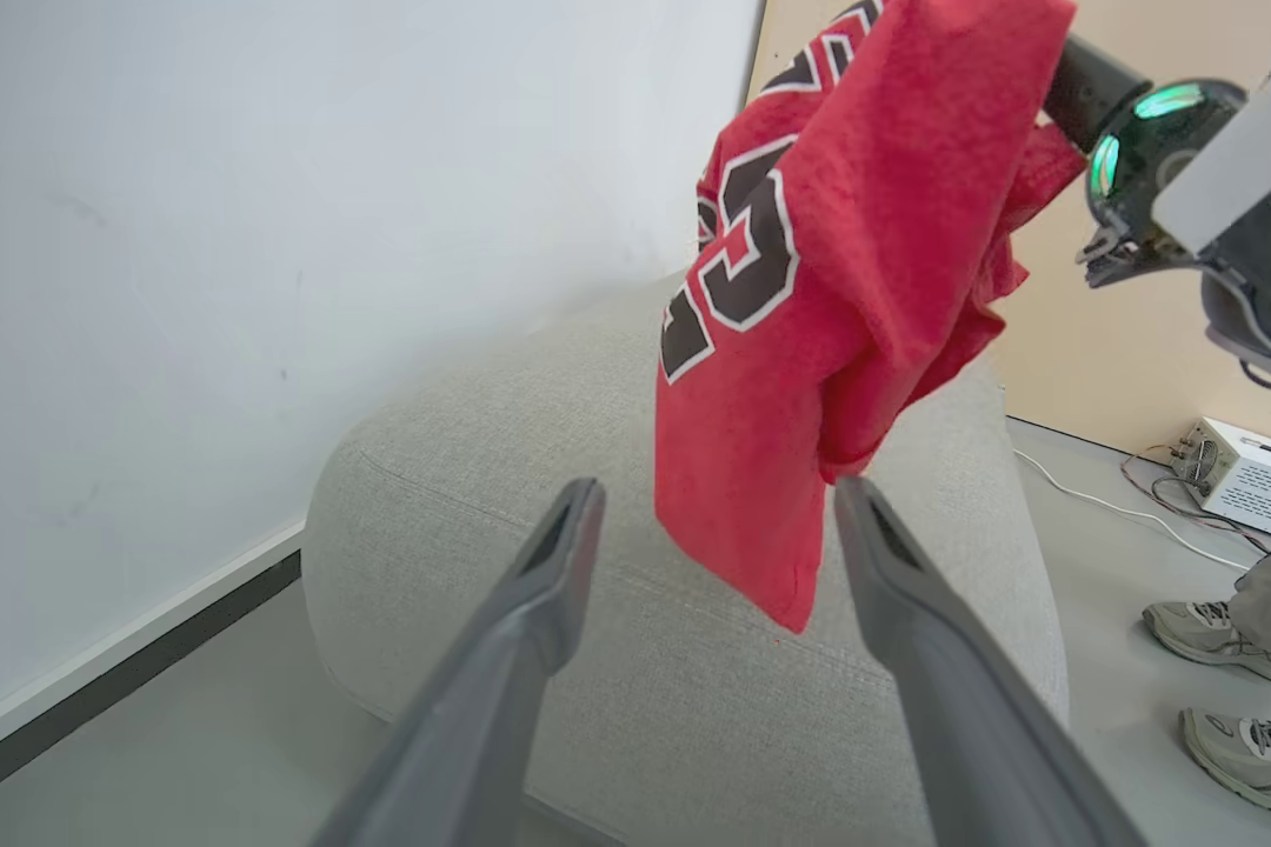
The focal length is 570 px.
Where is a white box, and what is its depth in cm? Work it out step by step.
Pixel: (1245, 471)
Endpoints: (1223, 518), (1255, 433)
Apparent size = √((1255 - 1223)² + (518 - 433)²) = 91 px
Real size ≈ 20.9 cm
Distance from the camera = focal length · real size / apparent size = 570 · 20.9 / 91 = 130.9 cm
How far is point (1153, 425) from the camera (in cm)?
135.9
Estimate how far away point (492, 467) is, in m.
0.39
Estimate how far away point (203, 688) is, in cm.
54.5
